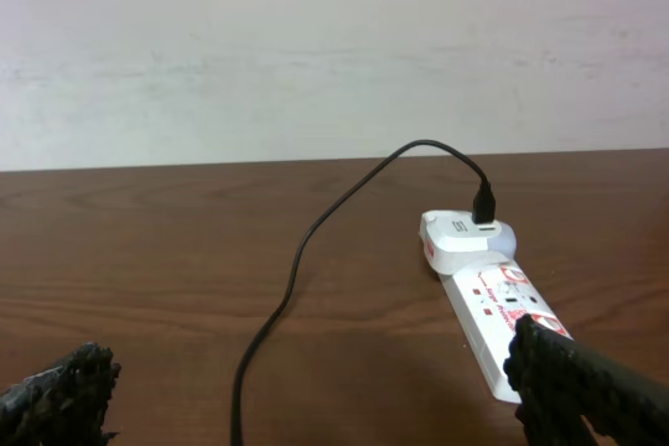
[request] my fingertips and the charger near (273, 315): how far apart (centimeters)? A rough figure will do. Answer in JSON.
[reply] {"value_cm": 25}
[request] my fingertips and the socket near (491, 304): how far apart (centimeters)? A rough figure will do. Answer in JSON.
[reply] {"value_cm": 26}
